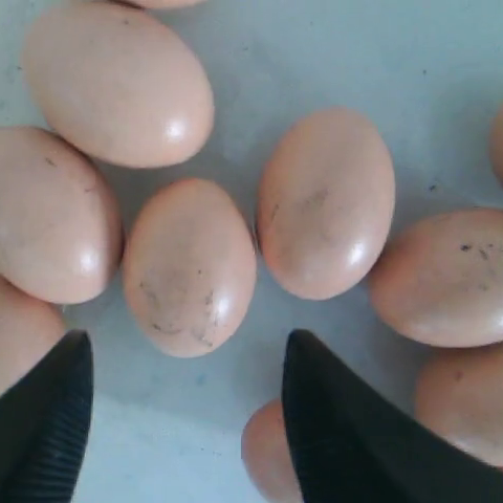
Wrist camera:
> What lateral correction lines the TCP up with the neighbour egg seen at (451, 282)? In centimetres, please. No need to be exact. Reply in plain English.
Lining my fingers up with the neighbour egg seen at (451, 282) takes a sideways move of 7cm right.
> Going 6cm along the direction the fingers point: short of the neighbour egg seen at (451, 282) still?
No
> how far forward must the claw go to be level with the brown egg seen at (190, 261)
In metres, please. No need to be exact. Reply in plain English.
The axial distance from the jaws to the brown egg seen at (190, 261) is 0.03m.
